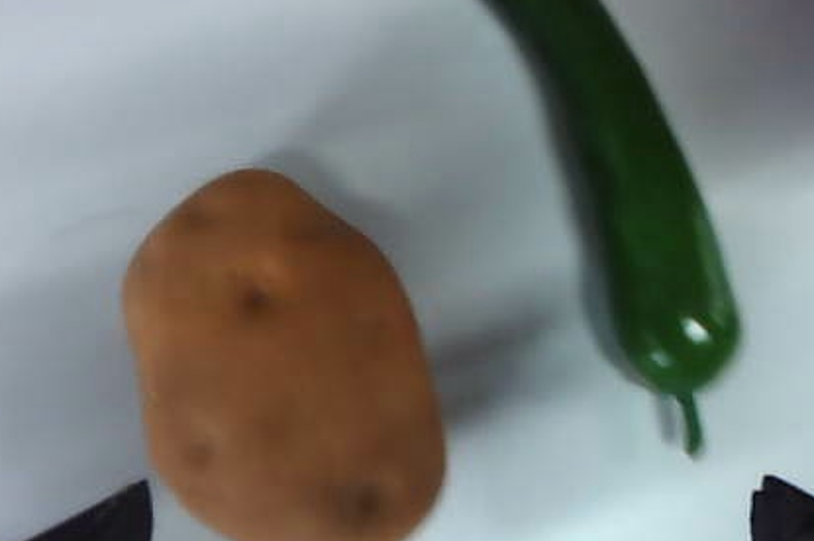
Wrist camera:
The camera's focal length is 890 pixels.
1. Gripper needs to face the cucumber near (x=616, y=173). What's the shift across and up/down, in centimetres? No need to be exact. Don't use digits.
Right: four centimetres, up: three centimetres.
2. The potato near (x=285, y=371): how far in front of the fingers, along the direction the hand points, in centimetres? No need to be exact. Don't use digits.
Four centimetres.
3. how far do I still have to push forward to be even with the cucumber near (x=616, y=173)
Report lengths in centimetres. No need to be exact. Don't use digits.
Eleven centimetres.
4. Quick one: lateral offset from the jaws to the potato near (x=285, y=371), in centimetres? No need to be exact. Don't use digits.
Left: three centimetres.
